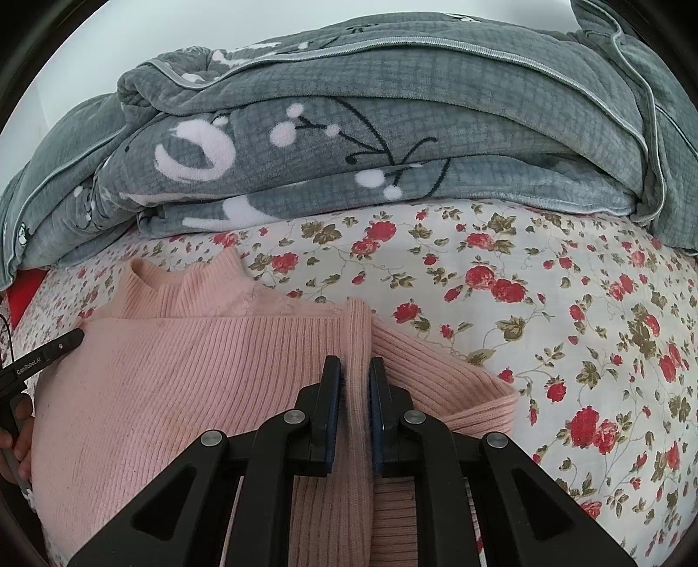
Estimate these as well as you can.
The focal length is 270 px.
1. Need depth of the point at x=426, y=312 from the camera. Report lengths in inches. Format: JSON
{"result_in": 5.7}
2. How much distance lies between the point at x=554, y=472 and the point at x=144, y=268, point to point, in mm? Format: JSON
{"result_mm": 327}
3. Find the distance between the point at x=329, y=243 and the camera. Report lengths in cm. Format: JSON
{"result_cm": 19.4}
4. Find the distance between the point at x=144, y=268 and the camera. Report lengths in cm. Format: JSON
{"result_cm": 19.6}
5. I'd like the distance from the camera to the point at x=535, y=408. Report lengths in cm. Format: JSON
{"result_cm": 9.4}
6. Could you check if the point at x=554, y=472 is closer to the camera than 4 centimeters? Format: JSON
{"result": false}
